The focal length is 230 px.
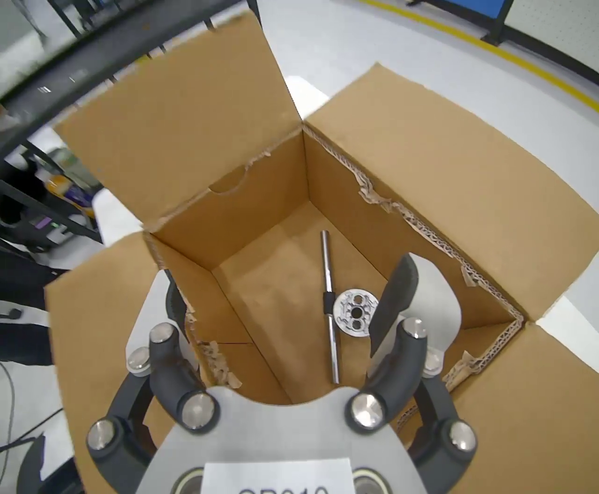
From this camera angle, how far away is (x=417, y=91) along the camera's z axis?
0.260 metres

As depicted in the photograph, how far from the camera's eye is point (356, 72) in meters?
1.473

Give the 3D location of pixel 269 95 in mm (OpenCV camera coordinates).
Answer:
(-28, -174, 265)

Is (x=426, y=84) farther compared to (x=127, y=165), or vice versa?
(x=426, y=84)

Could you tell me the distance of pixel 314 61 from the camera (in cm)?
158.8

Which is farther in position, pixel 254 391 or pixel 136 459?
pixel 254 391

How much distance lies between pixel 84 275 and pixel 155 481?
10.32 inches

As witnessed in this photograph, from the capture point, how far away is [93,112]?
7.88 inches

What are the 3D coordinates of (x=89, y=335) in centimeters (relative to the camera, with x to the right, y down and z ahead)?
(-18.8, 8.6, 20.0)

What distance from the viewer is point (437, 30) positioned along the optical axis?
1614 mm

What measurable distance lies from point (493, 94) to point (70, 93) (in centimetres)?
196.9

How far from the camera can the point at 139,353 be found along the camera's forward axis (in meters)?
0.079

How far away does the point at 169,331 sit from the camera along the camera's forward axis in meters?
0.079

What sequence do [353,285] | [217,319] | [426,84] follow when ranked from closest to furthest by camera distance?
[217,319] < [353,285] < [426,84]

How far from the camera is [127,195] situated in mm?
240

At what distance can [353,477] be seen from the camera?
0.047 meters

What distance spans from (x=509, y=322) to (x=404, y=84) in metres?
0.280

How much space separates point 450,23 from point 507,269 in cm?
254.4

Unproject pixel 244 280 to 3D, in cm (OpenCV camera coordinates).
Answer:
(-8.0, 6.4, 37.1)

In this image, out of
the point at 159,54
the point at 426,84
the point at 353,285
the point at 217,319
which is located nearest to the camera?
the point at 159,54

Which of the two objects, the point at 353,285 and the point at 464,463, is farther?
the point at 353,285

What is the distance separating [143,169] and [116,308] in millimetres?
144

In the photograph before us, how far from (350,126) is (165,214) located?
0.243 metres
